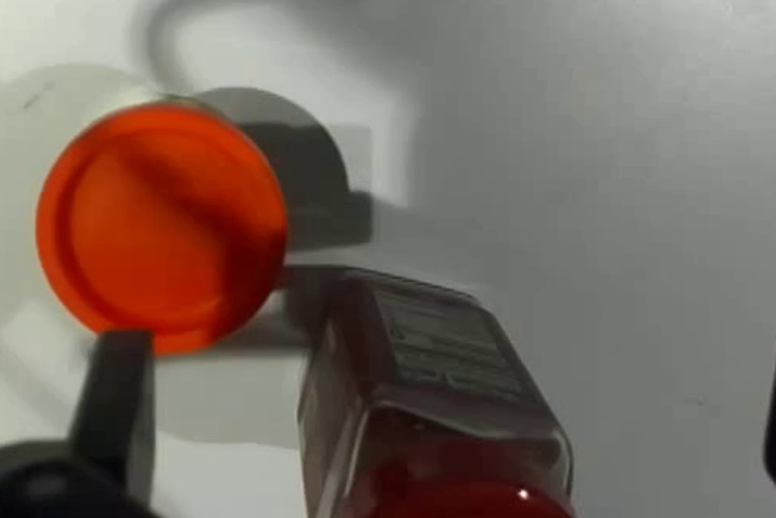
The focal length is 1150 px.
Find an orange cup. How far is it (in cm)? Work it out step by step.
Position in the image: (162, 207)
Edges: (75, 140), (251, 316)
Size in pixels = √((251 - 75)² + (316 - 140)²) = 249 px
Actual size ≈ 5.0 cm
Distance = focal length × actual size / size in pixels = 1150 × 5.0 / 249 = 23.1 cm
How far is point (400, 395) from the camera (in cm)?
21.6
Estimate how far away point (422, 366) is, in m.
0.231
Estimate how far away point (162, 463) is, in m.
0.305
